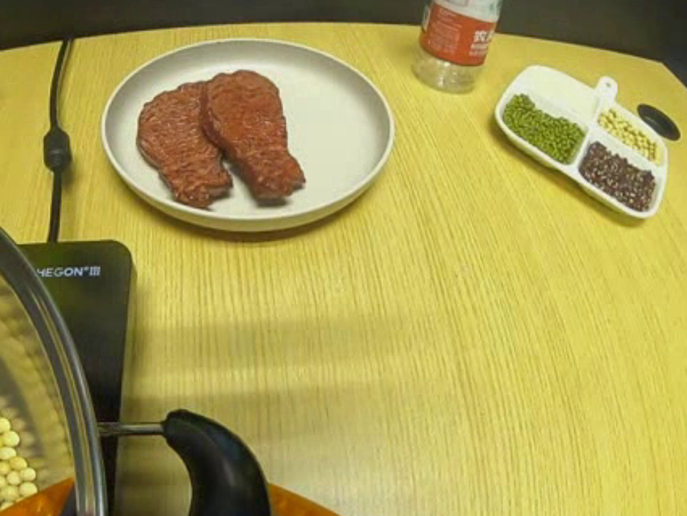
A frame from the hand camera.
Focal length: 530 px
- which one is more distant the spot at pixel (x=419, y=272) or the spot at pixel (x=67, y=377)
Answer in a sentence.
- As for the spot at pixel (x=419, y=272) and the spot at pixel (x=67, y=377), the farther away is the spot at pixel (x=419, y=272).
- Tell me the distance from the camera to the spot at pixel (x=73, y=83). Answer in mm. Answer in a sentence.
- The photo places the spot at pixel (x=73, y=83) at a depth of 392 mm.
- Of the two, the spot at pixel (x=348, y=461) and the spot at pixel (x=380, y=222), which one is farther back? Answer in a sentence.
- For the spot at pixel (x=348, y=461) versus the spot at pixel (x=380, y=222), the deeper object is the spot at pixel (x=380, y=222).
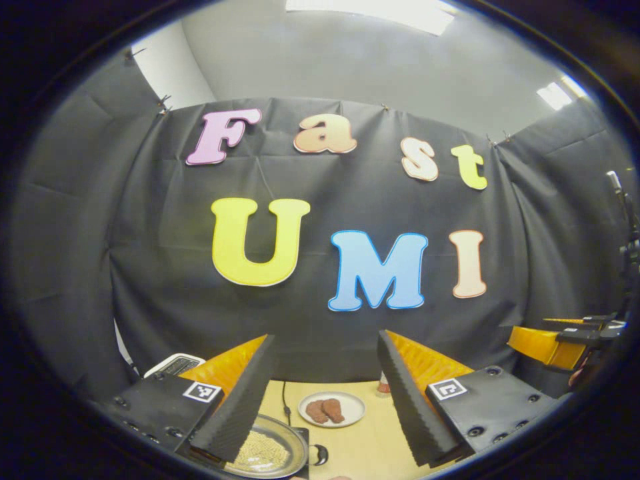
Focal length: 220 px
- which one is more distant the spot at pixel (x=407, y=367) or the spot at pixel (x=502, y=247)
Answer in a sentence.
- As for the spot at pixel (x=407, y=367) and the spot at pixel (x=502, y=247), the farther away is the spot at pixel (x=502, y=247).
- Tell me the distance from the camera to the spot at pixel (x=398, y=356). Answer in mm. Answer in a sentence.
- The photo places the spot at pixel (x=398, y=356) at a depth of 100 mm.
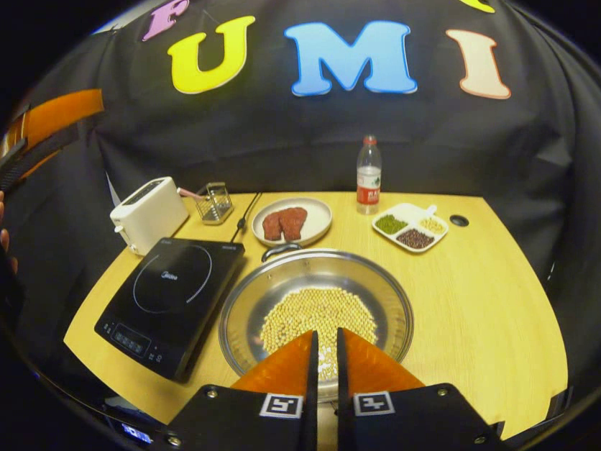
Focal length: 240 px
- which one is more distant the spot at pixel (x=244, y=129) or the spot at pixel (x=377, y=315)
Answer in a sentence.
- As for the spot at pixel (x=244, y=129) and the spot at pixel (x=377, y=315), the farther away is the spot at pixel (x=244, y=129).
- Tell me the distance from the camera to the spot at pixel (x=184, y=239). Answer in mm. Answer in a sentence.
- The photo places the spot at pixel (x=184, y=239) at a depth of 505 mm.
